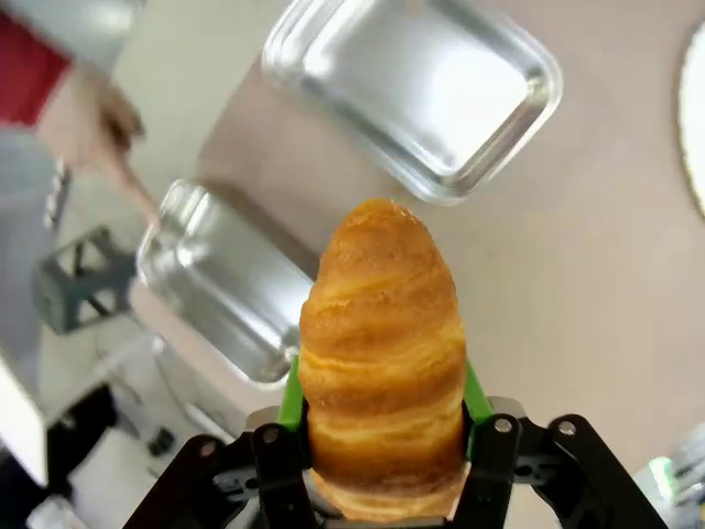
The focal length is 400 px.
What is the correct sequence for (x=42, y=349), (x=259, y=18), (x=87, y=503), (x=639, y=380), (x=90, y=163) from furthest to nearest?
(x=87, y=503), (x=42, y=349), (x=259, y=18), (x=639, y=380), (x=90, y=163)

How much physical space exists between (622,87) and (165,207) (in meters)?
0.398

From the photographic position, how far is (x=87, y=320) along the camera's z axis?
1602mm

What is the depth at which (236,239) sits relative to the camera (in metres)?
0.373

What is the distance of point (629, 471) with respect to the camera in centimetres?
34.9

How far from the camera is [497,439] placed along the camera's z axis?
0.303ft

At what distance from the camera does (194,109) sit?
4.305ft

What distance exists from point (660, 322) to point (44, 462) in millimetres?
1527

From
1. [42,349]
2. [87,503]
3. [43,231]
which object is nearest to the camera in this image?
[43,231]

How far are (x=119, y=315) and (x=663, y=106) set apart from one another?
7.003ft

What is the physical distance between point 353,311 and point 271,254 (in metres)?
0.276

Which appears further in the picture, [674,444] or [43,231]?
[43,231]

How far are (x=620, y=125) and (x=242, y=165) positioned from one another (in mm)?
328

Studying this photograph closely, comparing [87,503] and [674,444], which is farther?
[87,503]

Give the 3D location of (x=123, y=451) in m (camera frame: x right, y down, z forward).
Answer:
(-1.654, 1.302, 2.345)

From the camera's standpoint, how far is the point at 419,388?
10.2 centimetres

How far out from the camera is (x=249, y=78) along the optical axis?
317 mm

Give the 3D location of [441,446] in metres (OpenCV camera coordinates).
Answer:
(0.025, 0.049, 0.103)

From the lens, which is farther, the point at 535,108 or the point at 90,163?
the point at 90,163

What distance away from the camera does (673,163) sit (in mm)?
247

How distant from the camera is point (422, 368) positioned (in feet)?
0.339

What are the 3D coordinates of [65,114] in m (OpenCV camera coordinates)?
(-0.229, -0.125, 0.242)

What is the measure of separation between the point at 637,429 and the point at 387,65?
1.435 ft
